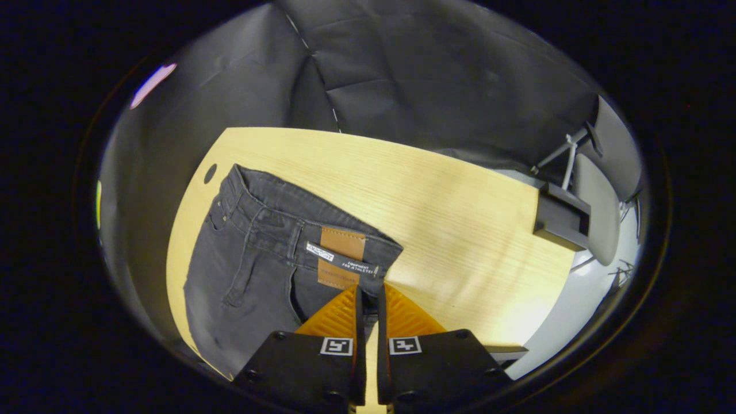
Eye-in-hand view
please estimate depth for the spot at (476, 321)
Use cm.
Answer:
Approx. 11.2 centimetres
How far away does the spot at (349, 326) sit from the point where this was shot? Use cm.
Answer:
Approx. 8.3 centimetres
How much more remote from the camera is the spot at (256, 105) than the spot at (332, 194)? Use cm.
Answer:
Approx. 20.7 centimetres
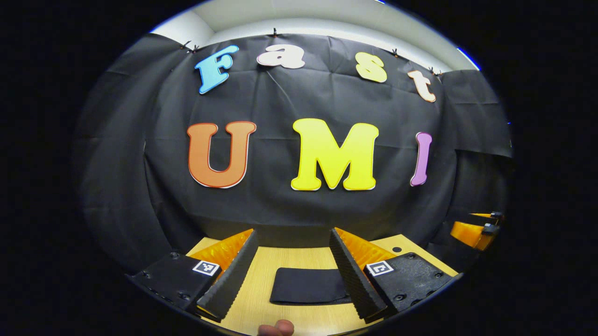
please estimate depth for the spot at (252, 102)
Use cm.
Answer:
Approx. 48.2 centimetres
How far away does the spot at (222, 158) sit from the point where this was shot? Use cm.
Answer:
Approx. 49.4 centimetres
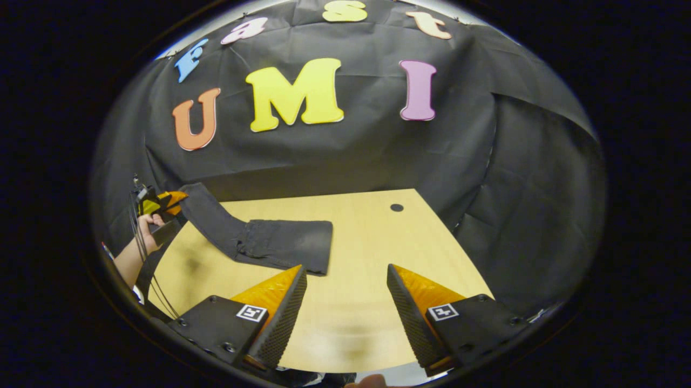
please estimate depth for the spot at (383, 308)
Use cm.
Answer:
Approx. 29.7 centimetres
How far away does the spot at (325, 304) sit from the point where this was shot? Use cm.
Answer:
Approx. 31.5 centimetres
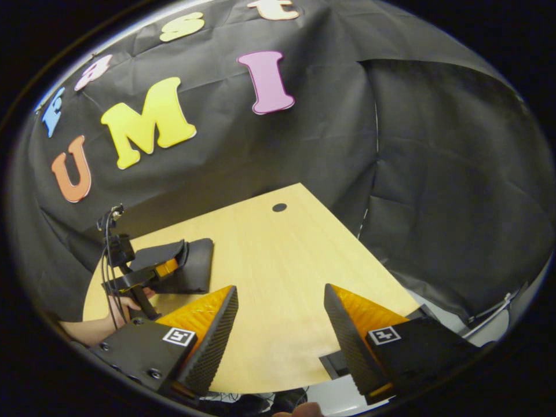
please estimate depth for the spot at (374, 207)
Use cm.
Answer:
Approx. 86.3 centimetres
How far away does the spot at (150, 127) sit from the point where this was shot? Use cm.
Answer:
Approx. 47.9 centimetres
